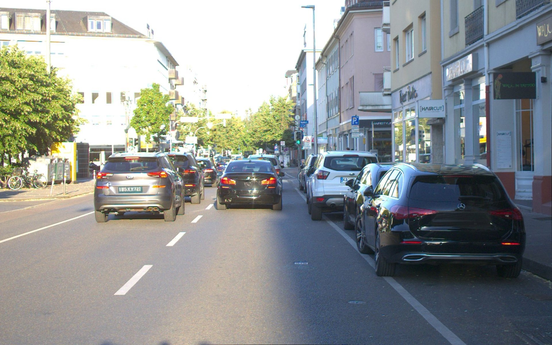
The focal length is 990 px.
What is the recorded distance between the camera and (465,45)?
30993mm

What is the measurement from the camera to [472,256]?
11.6 meters

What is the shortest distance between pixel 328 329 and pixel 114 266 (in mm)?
5725

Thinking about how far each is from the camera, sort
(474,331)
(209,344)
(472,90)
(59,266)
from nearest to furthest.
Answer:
(209,344) < (474,331) < (59,266) < (472,90)

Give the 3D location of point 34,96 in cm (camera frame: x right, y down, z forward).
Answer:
(-1217, -367, 5002)

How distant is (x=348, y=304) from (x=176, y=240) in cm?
797

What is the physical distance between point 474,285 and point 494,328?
9.84 ft

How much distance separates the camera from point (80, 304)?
1038 centimetres

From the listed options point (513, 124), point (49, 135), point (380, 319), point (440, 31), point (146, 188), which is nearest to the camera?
point (380, 319)

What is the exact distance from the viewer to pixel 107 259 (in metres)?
14.7

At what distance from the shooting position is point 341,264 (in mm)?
14155

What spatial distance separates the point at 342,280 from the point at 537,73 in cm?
1144

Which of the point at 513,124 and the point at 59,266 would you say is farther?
the point at 513,124

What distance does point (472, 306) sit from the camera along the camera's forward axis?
10418mm

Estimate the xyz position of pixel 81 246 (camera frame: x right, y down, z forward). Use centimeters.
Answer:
(-335, 134, 1715)

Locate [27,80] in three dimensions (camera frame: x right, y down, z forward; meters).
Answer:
(-12.33, -4.41, 49.21)

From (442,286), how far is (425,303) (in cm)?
139

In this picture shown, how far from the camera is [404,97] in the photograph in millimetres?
45481

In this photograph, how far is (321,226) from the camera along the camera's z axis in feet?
70.4

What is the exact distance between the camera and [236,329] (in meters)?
8.82

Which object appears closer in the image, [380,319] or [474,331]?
[474,331]

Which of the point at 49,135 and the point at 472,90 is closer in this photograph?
the point at 472,90

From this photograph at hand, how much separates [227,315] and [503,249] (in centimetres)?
377
